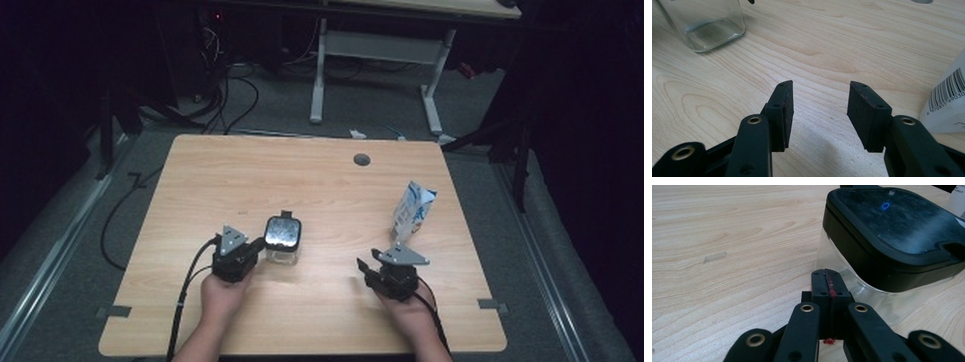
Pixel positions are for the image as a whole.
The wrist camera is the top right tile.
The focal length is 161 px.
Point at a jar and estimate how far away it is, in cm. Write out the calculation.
Pixel: (707, 25)
Opposite edges: (673, 26), (745, 26)
Size in pixels = 745 - 673 = 72 px
Physical size ≈ 9.7 cm
Depth = focal length · physical size / size in pixels = 161 · 9.7 / 72 = 21.7 cm
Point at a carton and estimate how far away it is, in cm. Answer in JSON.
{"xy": [947, 100], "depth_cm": 11.7}
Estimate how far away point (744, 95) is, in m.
0.154
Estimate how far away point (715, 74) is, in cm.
16.9
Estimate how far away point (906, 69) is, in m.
0.182
